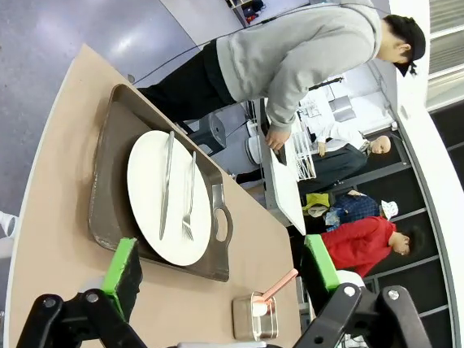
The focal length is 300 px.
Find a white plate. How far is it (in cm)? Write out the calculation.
Position in the image: (148, 157)
Edge pixels: (147, 132), (190, 263)
Span in pixels = sqrt((190 - 147)^2 + (263 - 132)^2) = 138 px
Real span ≈ 25.1 cm
Distance = focal length * real span / span in pixels = 300 * 25.1 / 138 = 54.6 cm
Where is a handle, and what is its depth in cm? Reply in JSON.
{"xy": [265, 296], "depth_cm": 67.4}
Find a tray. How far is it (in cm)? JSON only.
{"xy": [130, 117], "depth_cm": 52.3}
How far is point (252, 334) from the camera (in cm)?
57.9
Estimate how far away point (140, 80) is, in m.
2.07
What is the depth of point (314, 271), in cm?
12.0
